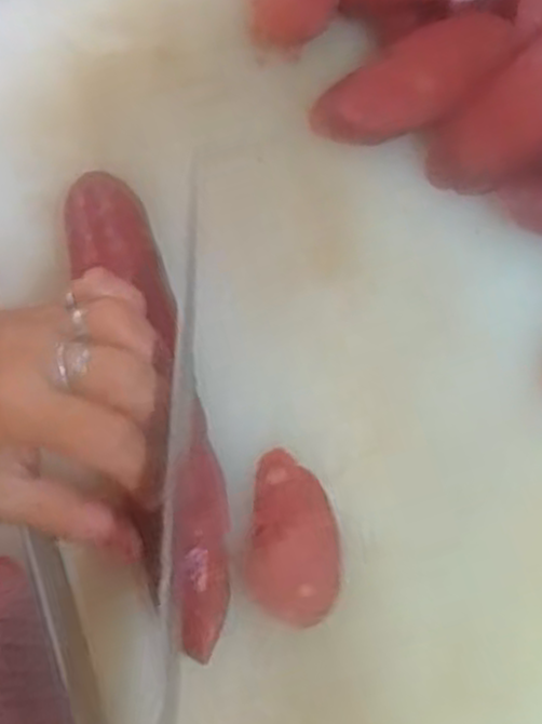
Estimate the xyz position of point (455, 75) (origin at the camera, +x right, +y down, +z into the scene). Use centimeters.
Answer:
(8.5, -13.2, 39.3)

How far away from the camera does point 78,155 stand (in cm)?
40.1

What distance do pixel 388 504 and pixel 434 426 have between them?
41 mm

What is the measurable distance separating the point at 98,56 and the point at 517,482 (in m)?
0.279

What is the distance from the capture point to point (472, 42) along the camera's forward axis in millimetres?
387

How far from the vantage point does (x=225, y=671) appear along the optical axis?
1.147 ft

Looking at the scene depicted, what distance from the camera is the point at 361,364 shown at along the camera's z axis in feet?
1.270

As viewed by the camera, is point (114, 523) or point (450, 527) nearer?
point (114, 523)

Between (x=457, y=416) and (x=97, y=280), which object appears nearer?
(x=97, y=280)

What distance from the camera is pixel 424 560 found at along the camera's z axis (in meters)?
0.363

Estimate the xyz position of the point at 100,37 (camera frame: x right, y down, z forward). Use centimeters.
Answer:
(-8.4, -16.0, 41.5)

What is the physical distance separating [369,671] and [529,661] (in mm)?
64

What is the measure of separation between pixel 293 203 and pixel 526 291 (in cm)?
11.5

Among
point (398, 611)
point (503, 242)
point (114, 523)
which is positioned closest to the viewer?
point (114, 523)

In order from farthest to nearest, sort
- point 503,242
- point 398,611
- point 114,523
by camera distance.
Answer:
1. point 503,242
2. point 398,611
3. point 114,523

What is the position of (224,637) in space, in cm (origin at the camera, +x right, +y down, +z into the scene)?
(-1.9, 11.0, 35.2)

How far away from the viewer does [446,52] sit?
0.393 metres

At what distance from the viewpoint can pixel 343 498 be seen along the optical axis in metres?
0.369

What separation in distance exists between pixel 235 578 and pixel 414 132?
0.220 metres

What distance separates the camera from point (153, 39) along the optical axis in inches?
16.44

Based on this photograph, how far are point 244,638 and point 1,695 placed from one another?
17.0cm

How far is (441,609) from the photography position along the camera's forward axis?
35.7cm

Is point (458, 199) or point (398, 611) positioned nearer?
point (398, 611)
